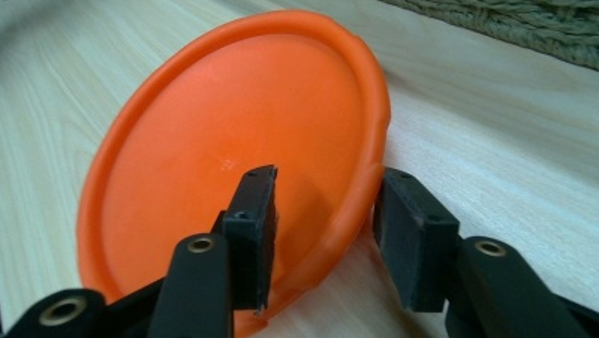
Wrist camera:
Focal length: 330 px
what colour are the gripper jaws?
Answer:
Black
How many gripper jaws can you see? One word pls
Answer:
Two
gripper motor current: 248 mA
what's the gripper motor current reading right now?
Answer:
The gripper motor current is reading 248 mA.
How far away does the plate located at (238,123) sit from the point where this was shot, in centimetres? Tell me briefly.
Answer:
Measured from the camera, the plate located at (238,123) is 14.9 centimeters away.
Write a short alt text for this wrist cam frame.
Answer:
A round, rimmed object is tilted between the two jaws of a gripper above a pale wood-grain surface.
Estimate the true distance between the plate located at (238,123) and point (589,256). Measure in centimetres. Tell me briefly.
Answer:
The distance separating the plate located at (238,123) and point (589,256) is roughly 13.2 centimeters.
